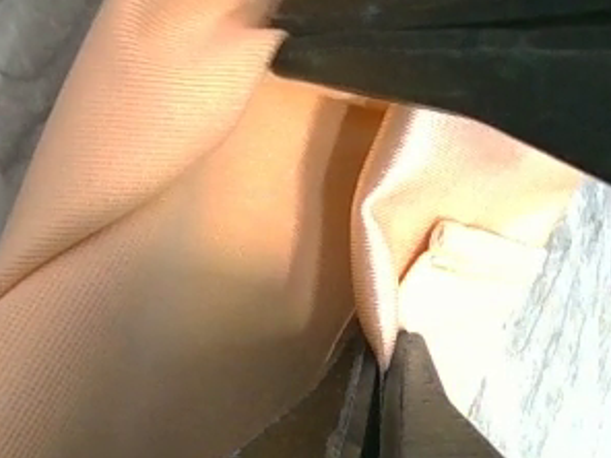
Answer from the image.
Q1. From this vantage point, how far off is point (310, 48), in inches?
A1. 4.2in

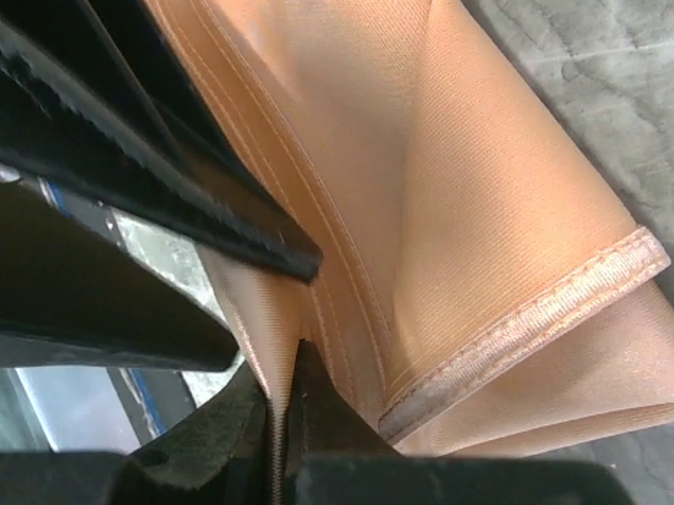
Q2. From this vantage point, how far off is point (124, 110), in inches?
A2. 3.9in

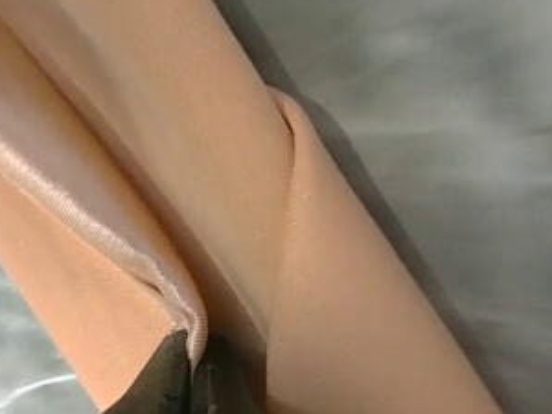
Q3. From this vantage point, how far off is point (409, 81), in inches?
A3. 4.0in

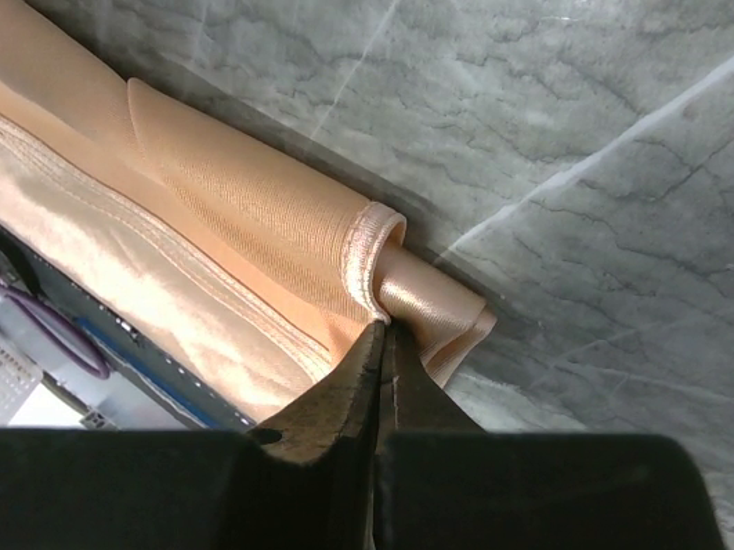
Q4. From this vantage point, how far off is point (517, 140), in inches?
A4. 3.6in

